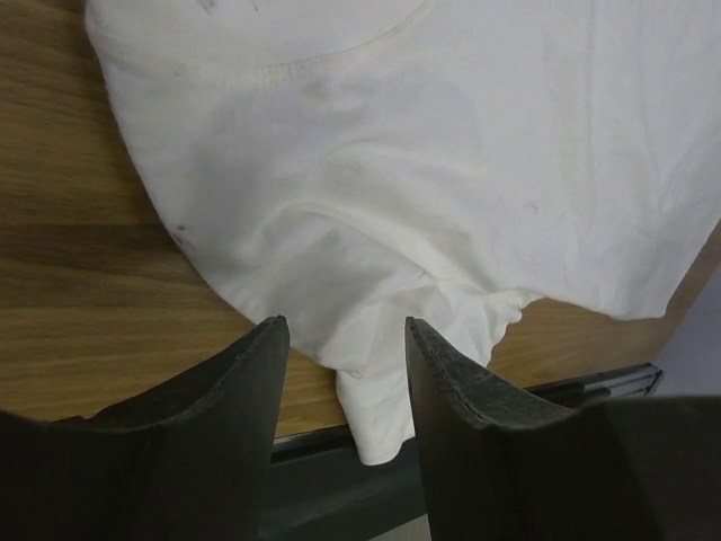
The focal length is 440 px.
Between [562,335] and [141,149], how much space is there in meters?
0.398

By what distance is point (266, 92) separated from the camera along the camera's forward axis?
0.151 meters

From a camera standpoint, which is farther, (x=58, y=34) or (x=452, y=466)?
(x=58, y=34)

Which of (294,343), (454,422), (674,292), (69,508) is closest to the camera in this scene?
(69,508)

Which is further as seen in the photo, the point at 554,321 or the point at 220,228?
the point at 554,321

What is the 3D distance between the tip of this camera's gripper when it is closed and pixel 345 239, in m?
0.059

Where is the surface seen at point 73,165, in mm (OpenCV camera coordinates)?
(-86, -33, 130)

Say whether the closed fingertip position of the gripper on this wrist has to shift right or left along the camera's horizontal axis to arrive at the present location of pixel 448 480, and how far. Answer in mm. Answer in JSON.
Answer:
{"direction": "right", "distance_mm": 22}

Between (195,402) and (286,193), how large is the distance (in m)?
0.110

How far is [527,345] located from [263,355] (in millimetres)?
323

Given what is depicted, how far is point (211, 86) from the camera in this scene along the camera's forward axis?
140mm

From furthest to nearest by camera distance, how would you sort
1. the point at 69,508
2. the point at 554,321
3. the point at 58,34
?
the point at 554,321, the point at 58,34, the point at 69,508

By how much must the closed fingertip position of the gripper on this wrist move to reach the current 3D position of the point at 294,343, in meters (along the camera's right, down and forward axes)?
(-0.023, 0.012, 0.038)

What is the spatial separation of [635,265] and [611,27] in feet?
0.906

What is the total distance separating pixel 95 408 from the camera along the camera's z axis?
17.3cm

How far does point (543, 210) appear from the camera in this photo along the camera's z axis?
11.42 inches

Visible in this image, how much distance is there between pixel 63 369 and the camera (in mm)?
158

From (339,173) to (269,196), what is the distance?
3.2 cm

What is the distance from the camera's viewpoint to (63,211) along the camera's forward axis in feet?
0.440

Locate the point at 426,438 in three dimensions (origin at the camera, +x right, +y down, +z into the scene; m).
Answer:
(0.015, 0.039, 0.106)

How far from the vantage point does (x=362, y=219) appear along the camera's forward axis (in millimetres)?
203

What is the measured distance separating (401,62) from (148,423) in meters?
0.161

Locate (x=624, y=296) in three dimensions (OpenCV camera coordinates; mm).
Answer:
(279, 22, 467)

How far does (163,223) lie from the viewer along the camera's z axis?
15.0cm

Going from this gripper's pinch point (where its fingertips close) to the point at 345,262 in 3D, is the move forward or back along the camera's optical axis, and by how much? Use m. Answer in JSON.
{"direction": "forward", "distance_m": 0.043}

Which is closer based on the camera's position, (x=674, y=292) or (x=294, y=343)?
(x=294, y=343)

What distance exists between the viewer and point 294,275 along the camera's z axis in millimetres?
183
